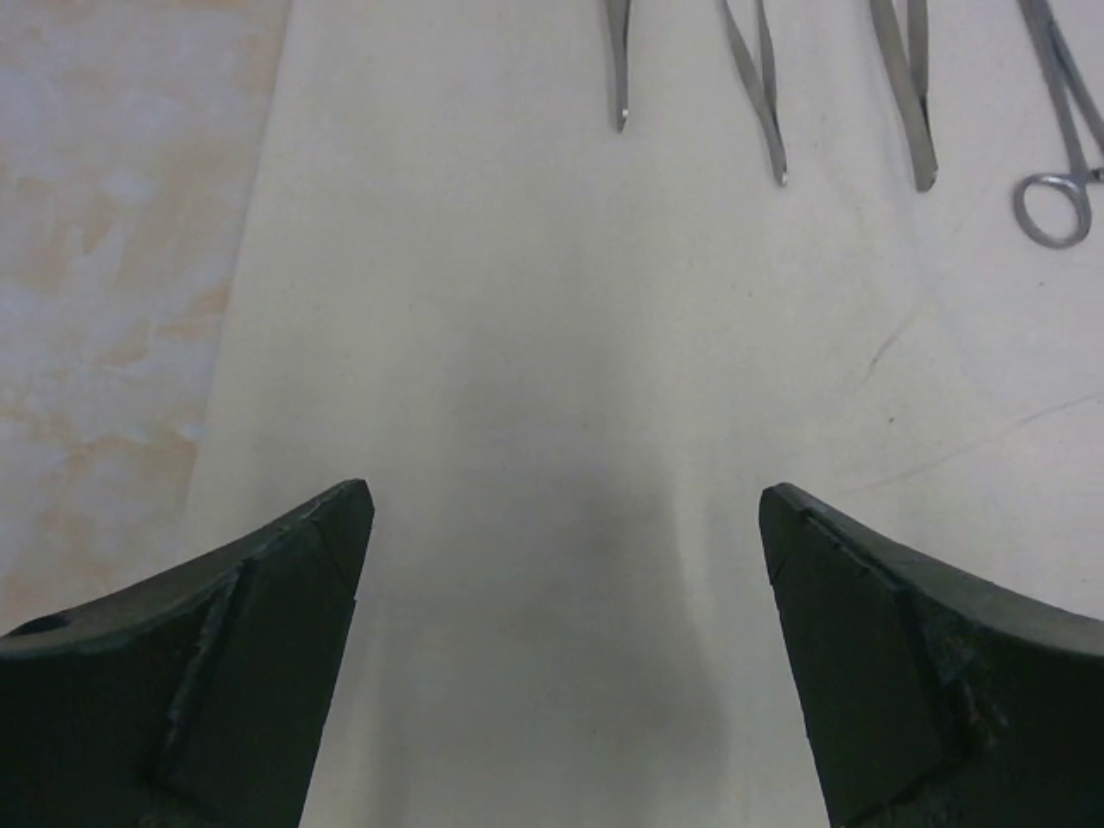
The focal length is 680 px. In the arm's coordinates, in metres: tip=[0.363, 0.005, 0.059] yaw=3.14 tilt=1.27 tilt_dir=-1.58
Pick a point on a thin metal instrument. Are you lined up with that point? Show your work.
Thin metal instrument: at (1060, 69)
Spot straight below the gripper: (563, 539)
Error right in the picture ≈ 0.185 m
Error up in the picture ≈ 0.175 m
Picture right, in the arm's axes = (cos(yaw), sin(yaw)) = (cos(3.14), sin(3.14)) = (-1.000, 0.002)
Picture up, in the arm's axes = (-sin(yaw), cos(yaw)) = (-0.002, -1.000)
Move = error right · picture right + error up · picture up = 0.185 · (-1.000, 0.002) + 0.175 · (-0.002, -1.000) = (-0.185, -0.175) m
Target = tip + move = (0.363, 0.005) + (-0.185, -0.175) = (0.178, -0.170) m
Distance to move = √((-0.185)² + (-0.175)²) = 0.255 m
Lined up (within 0.02 m)? 0.255 ≥ 0.02, so no
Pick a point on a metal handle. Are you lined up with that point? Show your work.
Metal handle: at (1072, 188)
Spot straight below the gripper: (563, 539)
Error right in the picture ≈ 0.176 m
Error up in the picture ≈ 0.121 m
Picture right, in the arm's axes = (cos(yaw), sin(yaw)) = (cos(3.14), sin(3.14)) = (-1.000, 0.002)
Picture up, in the arm's axes = (-sin(yaw), cos(yaw)) = (-0.002, -1.000)
Move = error right · picture right + error up · picture up = 0.176 · (-1.000, 0.002) + 0.121 · (-0.002, -1.000) = (-0.176, -0.121) m
Target = tip + move = (0.363, 0.005) + (-0.176, -0.121) = (0.187, -0.116) m
Distance to move = √((-0.176)² + (-0.121)²) = 0.214 m
Lined up (within 0.02 m)? 0.214 ≥ 0.02, so no
